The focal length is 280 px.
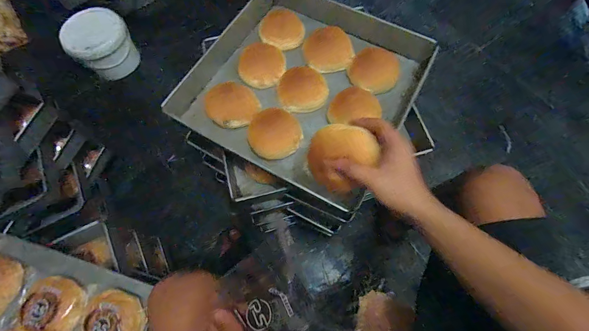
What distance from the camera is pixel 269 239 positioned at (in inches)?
29.34

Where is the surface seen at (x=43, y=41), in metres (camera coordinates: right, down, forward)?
(-1.020, -0.505, 1.145)

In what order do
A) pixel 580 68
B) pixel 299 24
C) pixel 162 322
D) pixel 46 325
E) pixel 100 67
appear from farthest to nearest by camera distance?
pixel 100 67 → pixel 299 24 → pixel 46 325 → pixel 162 322 → pixel 580 68

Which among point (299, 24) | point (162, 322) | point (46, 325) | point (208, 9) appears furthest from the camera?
point (208, 9)

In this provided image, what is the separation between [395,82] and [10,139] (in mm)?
881

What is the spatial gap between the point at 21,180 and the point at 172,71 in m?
0.77

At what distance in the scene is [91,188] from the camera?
880 millimetres

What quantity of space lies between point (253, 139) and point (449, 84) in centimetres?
37.5

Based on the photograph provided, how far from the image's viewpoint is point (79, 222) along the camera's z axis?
79.3 cm

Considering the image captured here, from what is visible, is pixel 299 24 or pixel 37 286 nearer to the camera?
pixel 37 286

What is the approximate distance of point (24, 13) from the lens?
1120 mm

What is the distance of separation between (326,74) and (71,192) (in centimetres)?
78.0

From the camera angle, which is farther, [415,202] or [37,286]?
[37,286]

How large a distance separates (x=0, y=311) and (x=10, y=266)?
2.94 inches

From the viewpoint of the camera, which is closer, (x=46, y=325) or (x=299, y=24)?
(x=46, y=325)

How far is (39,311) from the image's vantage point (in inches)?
18.75

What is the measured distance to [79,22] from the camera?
42.05 inches

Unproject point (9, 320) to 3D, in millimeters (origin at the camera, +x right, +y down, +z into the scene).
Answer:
(-494, 270, 489)

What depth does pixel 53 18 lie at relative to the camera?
117.0cm

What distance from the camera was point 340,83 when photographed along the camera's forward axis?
599 mm

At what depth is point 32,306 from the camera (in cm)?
47.6

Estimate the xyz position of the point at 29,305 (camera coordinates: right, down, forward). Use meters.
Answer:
(-0.448, 0.236, 0.475)

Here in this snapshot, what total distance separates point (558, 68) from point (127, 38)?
1343 millimetres
